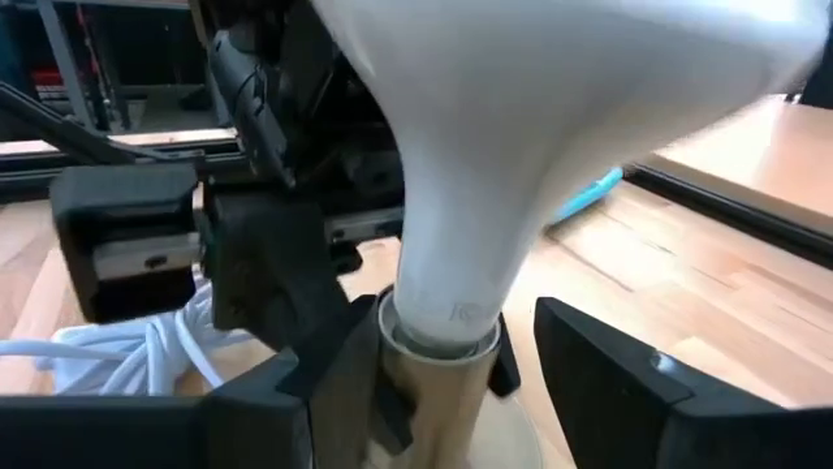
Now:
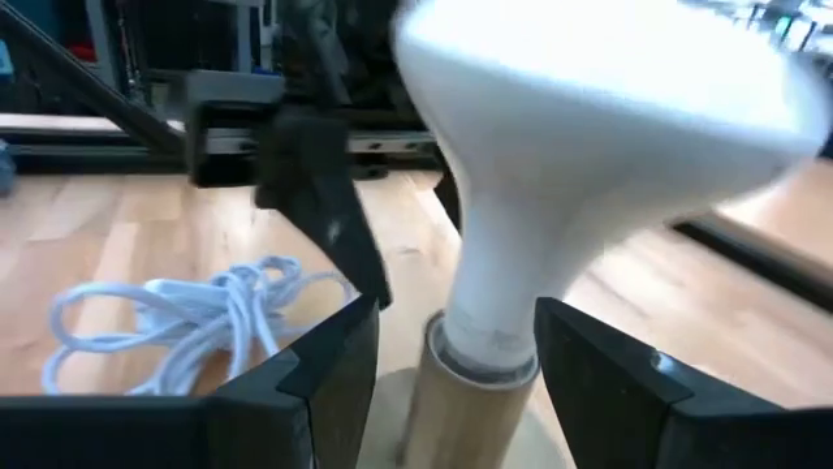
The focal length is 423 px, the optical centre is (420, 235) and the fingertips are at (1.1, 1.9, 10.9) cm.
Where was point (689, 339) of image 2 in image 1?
[677, 310]
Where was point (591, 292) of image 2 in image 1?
[570, 268]
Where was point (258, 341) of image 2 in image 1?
[194, 370]
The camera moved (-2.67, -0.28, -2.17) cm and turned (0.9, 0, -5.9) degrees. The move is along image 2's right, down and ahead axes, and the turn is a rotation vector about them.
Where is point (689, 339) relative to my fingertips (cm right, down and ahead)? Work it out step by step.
Match in image 1: (677, 310)
Lens distortion: small
Corrected for the turn = (677, 310) rotated by (-0.9, 0, 5.9) degrees = (668, 343)
Parallax in x = 668 - 689 = -21 px
Pixels from centre = 668 - 420 = 248 px
Depth = (focal length * move right - pixels from centre * move ahead) / parallax = (423 * (-2.67) - 248 * (-2.17)) / (-21) = (-1129.41 - (-538.16)) / (-21) = -591.25 / (-21) = 28.2 cm
Right of the camera ≈ 18.1 cm
Down from the camera ≈ 7.0 cm
From the fingertips = (right, down, depth) - fingertips = (18.1, 7.0, 28.2) - (1.1, 1.9, 10.9) = (17.0, 5.1, 17.3) cm
Would closing now pinch that exact spot? no
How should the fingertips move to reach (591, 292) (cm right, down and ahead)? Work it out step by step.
Match in image 1: (570, 268)
Lens distortion: small
Corrected for the turn = (570, 268) rotated by (-0.9, 0, 5.9) degrees = (566, 290)
Parallax in x = 566 - 591 = -25 px
Pixels from centre = 566 - 420 = 146 px
Depth = (focal length * move right - pixels from centre * move ahead) / parallax = (423 * (-2.67) - 146 * (-2.17)) / (-25) = (-1129.41 - (-316.82)) / (-25) = -812.59 / (-25) = 32.5 cm
Right of the camera = (x - centre x) * depth / focal length = (591 - 420) * 32.5 / 423 = 13.1 cm
Down from the camera = (y - centre y) * depth / focal length = (292 - 235) * 32.5 / 423 = 4.4 cm
From the fingertips = (right, down, depth) - fingertips = (13.1, 4.4, 32.5) - (1.1, 1.9, 10.9) = (12.0, 2.5, 21.6) cm
Would closing now pinch that exact spot? no
